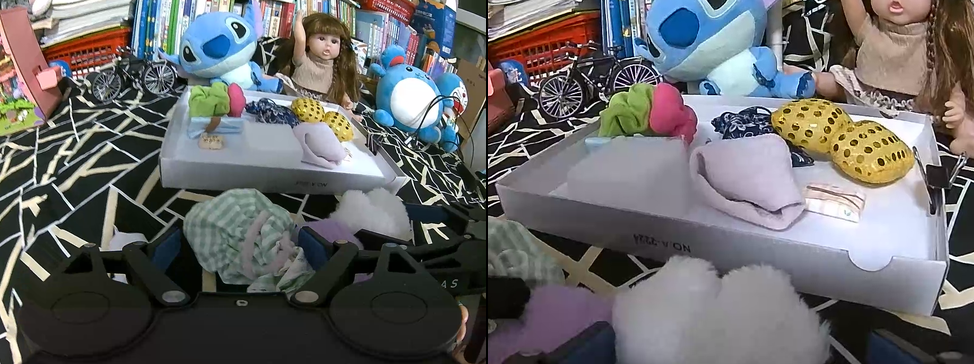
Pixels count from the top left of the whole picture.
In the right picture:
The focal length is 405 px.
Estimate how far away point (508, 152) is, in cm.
40.9
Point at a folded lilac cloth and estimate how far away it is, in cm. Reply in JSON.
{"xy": [750, 181], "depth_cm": 22.8}
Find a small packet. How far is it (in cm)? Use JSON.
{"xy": [834, 203], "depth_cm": 25.3}
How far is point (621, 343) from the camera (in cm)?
12.0
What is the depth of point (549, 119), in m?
0.514
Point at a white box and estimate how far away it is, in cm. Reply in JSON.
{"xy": [891, 289], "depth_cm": 18.2}
